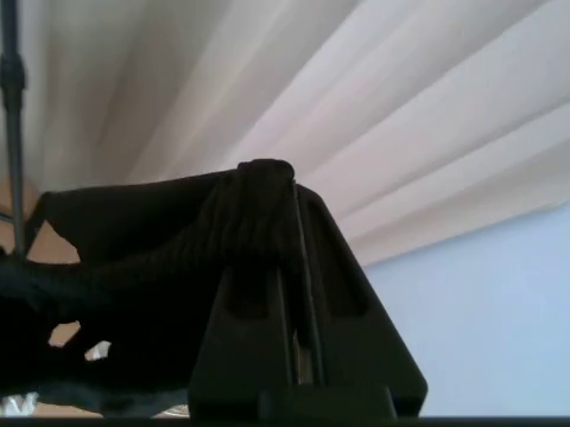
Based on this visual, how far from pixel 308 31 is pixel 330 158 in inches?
12.63

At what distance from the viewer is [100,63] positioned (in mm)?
712

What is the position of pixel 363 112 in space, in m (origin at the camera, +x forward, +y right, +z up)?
(0.692, 0.138, 0.179)

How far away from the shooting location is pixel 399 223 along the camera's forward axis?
1071 millimetres

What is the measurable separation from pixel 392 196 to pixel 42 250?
995 millimetres

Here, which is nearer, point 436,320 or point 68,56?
point 68,56

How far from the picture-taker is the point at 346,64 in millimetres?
595

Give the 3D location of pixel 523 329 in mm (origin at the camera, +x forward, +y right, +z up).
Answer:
(807, 477, -233)

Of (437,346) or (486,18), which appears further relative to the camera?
(437,346)

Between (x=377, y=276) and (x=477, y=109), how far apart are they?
0.666 meters

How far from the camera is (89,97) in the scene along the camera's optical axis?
0.802 metres

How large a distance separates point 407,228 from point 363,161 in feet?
1.056

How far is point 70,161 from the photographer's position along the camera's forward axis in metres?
1.041

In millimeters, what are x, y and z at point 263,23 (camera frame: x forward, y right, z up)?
(567, -33, 282)

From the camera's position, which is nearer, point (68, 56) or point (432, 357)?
point (68, 56)

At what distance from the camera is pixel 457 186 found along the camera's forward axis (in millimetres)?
868

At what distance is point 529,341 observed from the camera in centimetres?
78.8

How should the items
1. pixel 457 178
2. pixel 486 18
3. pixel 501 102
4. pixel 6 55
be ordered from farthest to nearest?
pixel 457 178, pixel 501 102, pixel 486 18, pixel 6 55

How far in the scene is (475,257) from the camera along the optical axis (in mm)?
953

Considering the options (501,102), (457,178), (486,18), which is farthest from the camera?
(457,178)

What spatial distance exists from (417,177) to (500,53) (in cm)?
33.7

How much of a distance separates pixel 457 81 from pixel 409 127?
125mm

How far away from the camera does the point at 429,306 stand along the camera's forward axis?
101.0 cm
